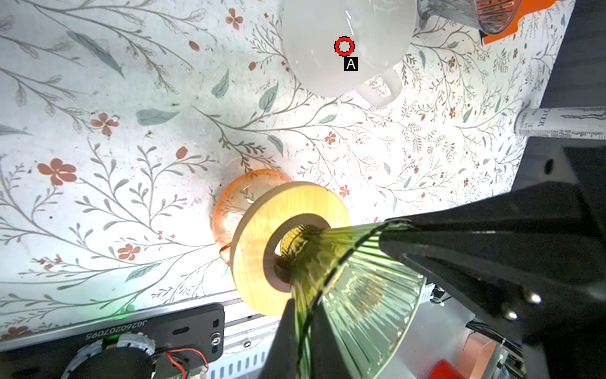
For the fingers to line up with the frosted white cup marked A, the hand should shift 3cm to the right.
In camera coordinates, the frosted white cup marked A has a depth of 16cm.
